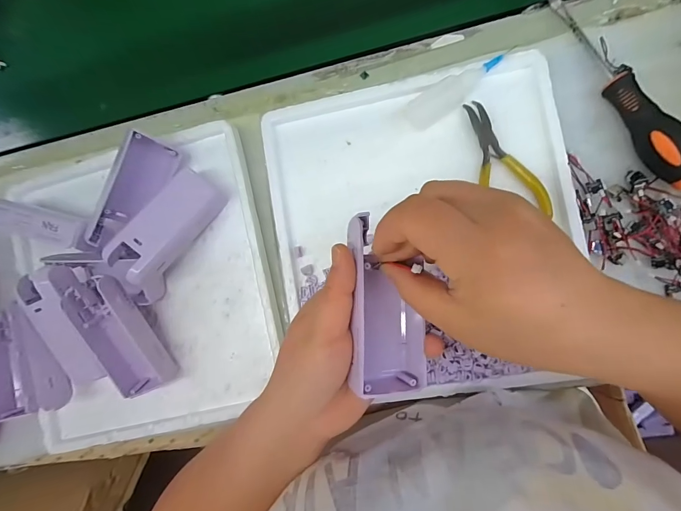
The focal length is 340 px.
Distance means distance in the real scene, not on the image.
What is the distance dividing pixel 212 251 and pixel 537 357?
28.3cm

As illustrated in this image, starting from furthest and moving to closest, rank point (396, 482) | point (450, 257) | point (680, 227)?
point (680, 227) > point (396, 482) > point (450, 257)

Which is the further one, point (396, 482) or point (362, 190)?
point (362, 190)

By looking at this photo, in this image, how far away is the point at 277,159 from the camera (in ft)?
1.050

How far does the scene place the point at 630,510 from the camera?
0.510 ft

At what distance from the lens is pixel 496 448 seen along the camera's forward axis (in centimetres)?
18.3

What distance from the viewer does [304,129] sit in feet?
1.050

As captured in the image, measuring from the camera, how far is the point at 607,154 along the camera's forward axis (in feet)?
0.946

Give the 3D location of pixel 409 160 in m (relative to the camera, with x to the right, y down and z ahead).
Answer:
(0.062, -0.084, 0.300)

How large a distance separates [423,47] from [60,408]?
1.623 ft

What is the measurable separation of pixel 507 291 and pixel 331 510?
15.7 cm

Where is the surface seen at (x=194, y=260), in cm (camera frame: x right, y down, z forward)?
(-14.2, 0.4, 33.3)

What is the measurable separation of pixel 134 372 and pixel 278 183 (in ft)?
0.731

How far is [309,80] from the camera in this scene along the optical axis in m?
0.340

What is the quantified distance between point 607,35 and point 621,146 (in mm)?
102

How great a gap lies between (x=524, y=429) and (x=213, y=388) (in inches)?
10.20

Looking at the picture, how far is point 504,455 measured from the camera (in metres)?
0.178

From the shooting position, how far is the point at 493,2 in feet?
1.704

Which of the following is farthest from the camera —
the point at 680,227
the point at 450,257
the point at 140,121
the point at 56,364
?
the point at 140,121

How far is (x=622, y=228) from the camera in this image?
0.920 ft

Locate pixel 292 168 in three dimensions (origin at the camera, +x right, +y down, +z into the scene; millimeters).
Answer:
(-45, -82, 319)

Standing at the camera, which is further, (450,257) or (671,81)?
(671,81)

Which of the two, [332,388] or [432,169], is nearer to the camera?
[332,388]
